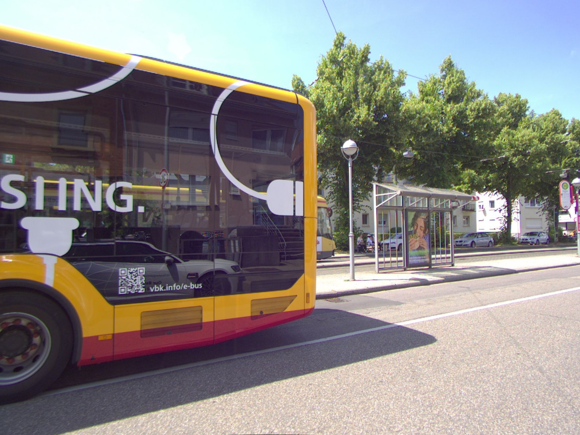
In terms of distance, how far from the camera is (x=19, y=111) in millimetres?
3109

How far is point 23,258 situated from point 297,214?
2893 millimetres

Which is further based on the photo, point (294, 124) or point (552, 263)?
point (552, 263)

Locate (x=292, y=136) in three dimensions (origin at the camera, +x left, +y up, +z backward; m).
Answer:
(-0.03, 0.98, -4.47)

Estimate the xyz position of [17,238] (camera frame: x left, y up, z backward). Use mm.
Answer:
(2365, -173, -2985)

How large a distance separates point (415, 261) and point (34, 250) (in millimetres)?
11430

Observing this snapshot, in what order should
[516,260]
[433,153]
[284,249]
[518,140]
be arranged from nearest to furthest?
1. [284,249]
2. [516,260]
3. [433,153]
4. [518,140]

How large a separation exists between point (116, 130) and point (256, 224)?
1.86 m

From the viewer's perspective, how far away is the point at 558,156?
3804 cm

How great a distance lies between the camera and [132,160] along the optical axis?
5351 millimetres

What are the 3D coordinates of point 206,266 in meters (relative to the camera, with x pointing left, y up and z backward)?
(0.91, -0.51, -3.81)

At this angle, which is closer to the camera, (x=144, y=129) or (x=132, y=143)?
(x=144, y=129)

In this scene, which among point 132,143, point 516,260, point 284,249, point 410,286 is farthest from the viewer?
point 516,260

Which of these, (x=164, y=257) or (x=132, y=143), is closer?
(x=164, y=257)

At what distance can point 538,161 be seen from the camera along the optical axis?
3525 cm

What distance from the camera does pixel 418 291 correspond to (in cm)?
817

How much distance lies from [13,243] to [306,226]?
3060 millimetres

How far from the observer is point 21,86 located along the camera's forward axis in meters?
2.95

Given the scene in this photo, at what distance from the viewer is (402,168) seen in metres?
33.6

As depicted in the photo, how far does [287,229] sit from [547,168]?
4209cm

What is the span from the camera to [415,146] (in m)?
31.0

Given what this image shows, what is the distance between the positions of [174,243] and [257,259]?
95 cm

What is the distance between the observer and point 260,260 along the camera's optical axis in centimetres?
415
